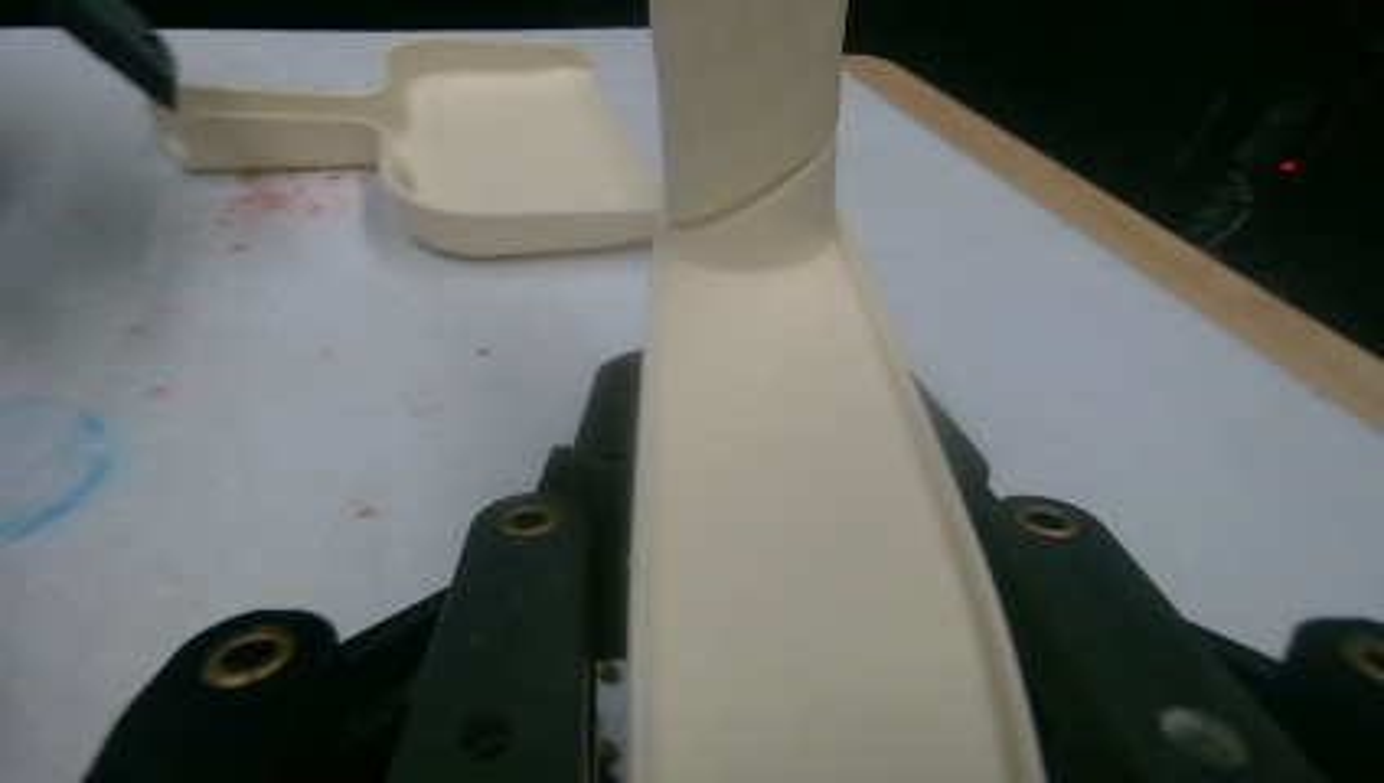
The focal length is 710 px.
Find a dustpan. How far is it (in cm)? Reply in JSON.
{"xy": [491, 148], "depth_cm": 30.5}
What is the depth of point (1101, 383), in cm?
24.3
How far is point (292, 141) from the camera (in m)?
0.266
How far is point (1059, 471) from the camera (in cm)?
20.8
